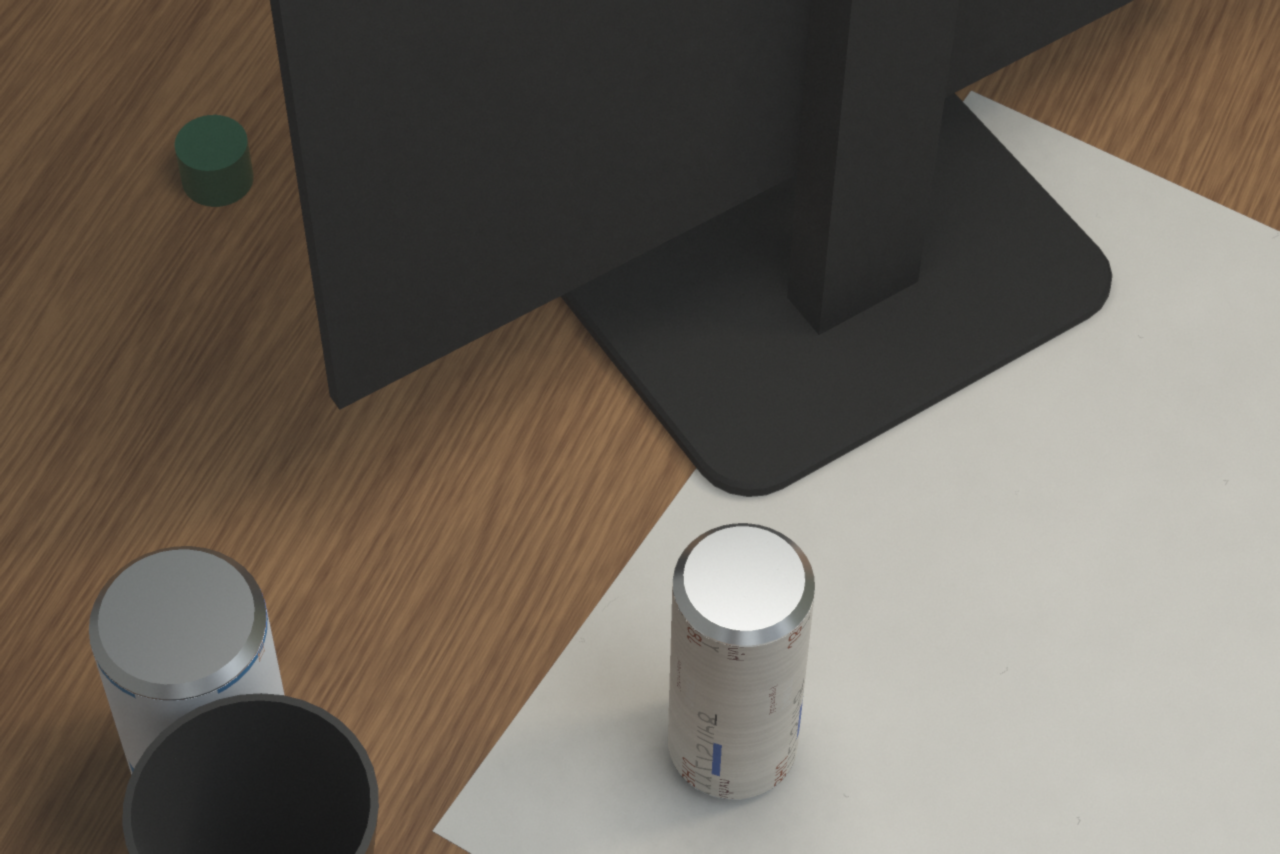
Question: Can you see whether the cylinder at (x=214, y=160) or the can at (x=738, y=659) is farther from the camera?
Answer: cylinder

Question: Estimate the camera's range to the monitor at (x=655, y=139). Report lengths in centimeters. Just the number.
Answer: 111.8

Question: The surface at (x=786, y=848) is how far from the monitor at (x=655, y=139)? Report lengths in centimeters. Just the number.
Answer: 28.8

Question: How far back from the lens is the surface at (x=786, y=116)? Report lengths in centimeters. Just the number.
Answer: 116.1

